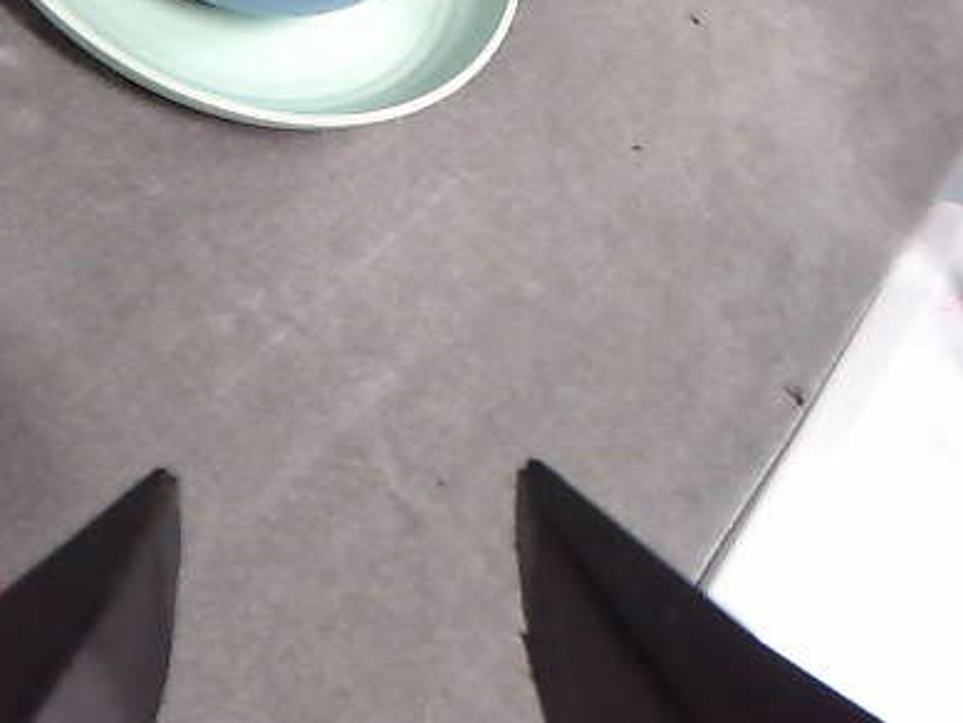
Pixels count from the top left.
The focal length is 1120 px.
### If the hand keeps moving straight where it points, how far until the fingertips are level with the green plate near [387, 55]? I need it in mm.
280 mm.

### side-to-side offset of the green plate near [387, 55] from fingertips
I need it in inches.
0.4 in to the right.

